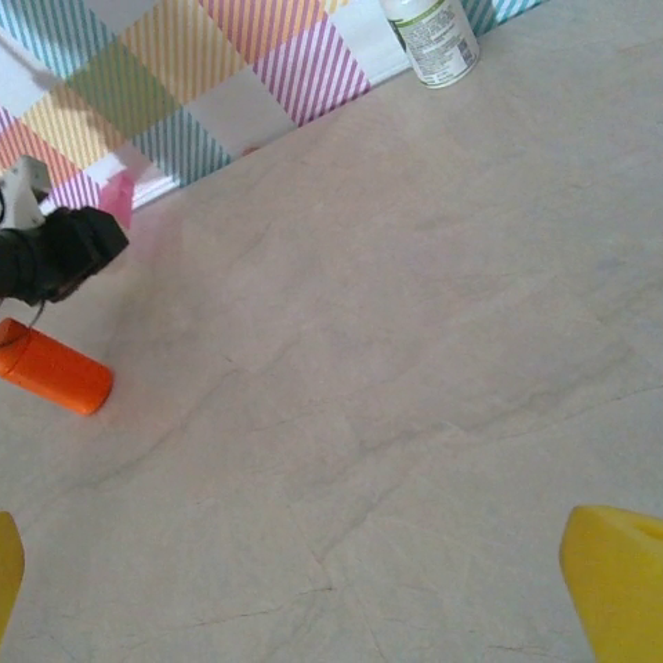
If this photo were mirrored top-to-bottom, would the white bottle at (434, 33) appear on the right or left of the orange vial?
right
Suppose this photo were printed on window glass so it reads correctly from indoors. Seen from outdoors, is the orange vial to the right or left of the white bottle at (434, 33)?
right
Which of the white bottle at (434, 33) or the orange vial sits with a smaller gap to the image's lower border?
the orange vial
If you convert top-origin pixel y to y-up coordinates using y' = height - y, which has the smaller y', the white bottle at (434, 33) or the orange vial?
the orange vial
